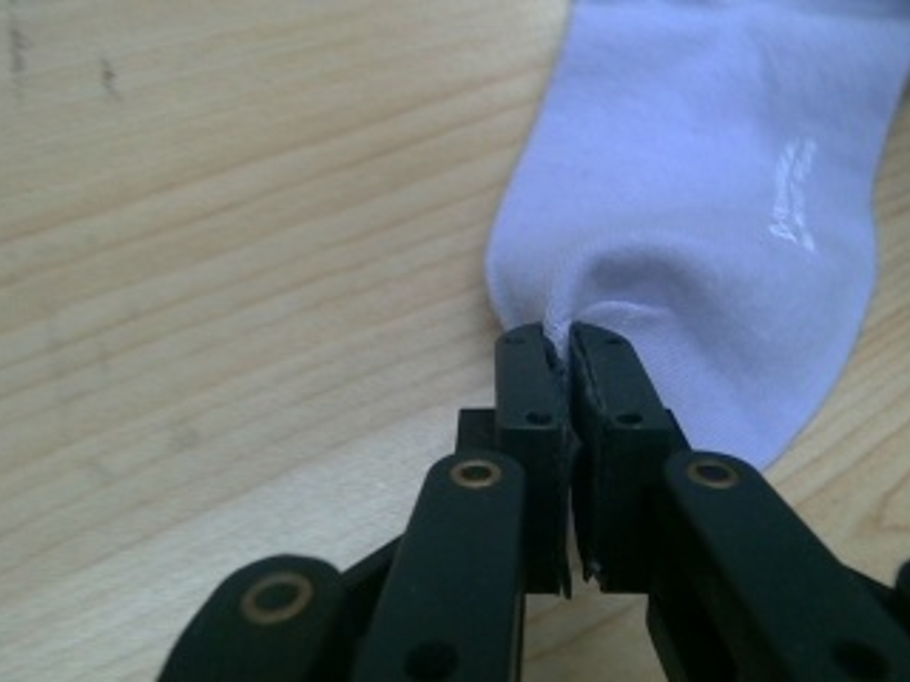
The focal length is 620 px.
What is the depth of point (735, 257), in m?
0.115
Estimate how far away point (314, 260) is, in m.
0.137
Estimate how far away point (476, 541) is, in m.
0.060
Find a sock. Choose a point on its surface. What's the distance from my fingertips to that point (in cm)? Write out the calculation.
Where the fingertips would meet: pixel (547, 382), depth ≈ 11.4 cm
Sock: pixel (681, 234), depth ≈ 11.6 cm
Forward = object depth - fingertip depth = 11.6 - 11.4 = 0.2 cm
Right of the fingertips ≈ 2.5 cm
Down from the fingertips ≈ -2.8 cm
Total distance = sqrt(forward^2 + right^2 + down^2) = sqrt(0.2^2 + 2.5^2 + (-2.8)^2) = 3.8 cm
